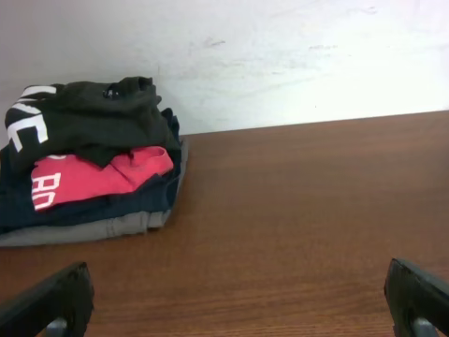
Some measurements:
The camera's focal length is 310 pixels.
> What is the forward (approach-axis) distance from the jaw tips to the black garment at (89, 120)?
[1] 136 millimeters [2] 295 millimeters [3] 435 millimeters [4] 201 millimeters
2
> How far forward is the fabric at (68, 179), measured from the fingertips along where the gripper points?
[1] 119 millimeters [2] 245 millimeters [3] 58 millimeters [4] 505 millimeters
2
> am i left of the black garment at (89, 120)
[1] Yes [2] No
2
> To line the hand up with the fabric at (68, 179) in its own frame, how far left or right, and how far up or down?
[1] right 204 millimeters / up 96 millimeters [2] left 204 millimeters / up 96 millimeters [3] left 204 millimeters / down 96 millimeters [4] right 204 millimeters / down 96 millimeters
3
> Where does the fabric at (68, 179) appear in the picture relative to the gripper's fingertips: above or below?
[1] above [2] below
1
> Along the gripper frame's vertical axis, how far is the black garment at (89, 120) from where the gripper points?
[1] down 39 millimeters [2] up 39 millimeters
1
